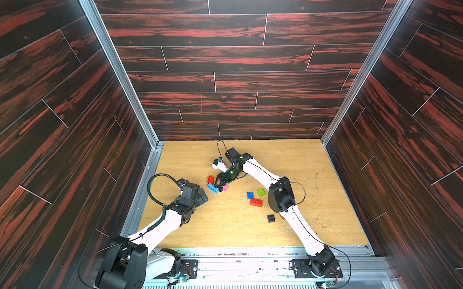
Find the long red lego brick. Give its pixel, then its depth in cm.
(255, 202), 93.1 cm
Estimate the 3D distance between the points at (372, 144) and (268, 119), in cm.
54.0
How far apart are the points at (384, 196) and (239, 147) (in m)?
0.790
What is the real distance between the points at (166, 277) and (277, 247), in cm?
50.6
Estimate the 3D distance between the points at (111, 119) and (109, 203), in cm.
38.6
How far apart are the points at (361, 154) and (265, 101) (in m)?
0.566
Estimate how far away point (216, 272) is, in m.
0.751
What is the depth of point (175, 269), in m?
0.663
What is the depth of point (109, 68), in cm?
82.0
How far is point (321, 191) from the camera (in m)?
0.997
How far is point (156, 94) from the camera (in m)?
0.968
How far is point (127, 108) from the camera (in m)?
0.964
